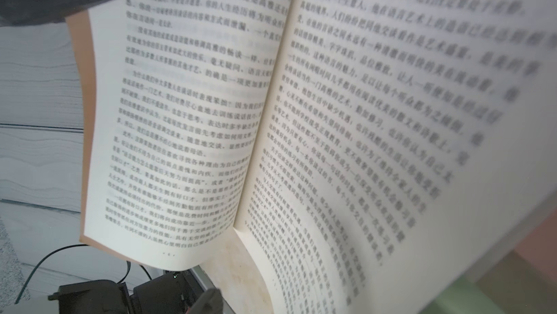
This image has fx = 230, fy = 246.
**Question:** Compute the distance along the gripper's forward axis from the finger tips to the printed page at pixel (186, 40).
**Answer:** approx. 2.4 in

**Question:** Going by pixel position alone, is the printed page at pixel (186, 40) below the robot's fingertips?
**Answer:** no

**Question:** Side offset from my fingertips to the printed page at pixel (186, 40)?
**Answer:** 2.1 in to the left

